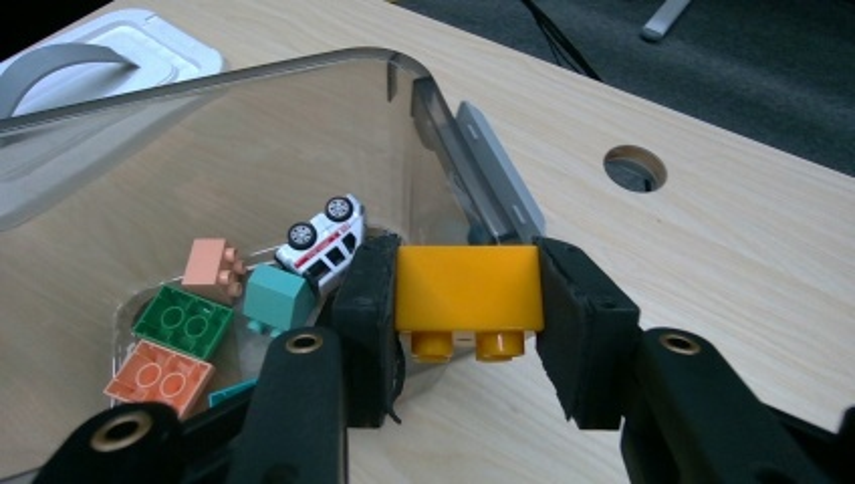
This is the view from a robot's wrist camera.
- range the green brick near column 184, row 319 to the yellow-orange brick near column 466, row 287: 8.8 inches
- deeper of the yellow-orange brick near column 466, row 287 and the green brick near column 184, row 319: the green brick
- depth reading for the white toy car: 10.3 inches
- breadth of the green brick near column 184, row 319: 1.3 inches
